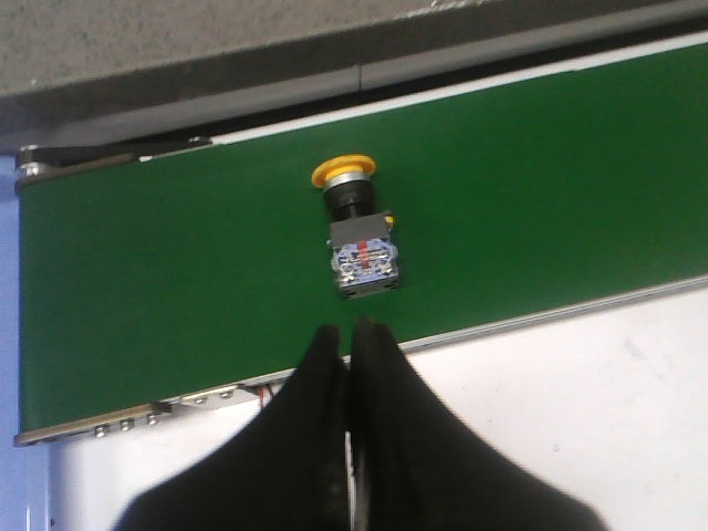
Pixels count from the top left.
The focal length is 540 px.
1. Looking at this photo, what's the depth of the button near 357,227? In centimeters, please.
30.8 cm
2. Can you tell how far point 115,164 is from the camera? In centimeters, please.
34.9 cm
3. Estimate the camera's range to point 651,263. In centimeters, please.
31.7 cm
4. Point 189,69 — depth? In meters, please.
0.351 m
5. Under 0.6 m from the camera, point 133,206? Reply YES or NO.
YES
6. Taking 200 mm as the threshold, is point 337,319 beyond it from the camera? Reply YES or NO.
YES
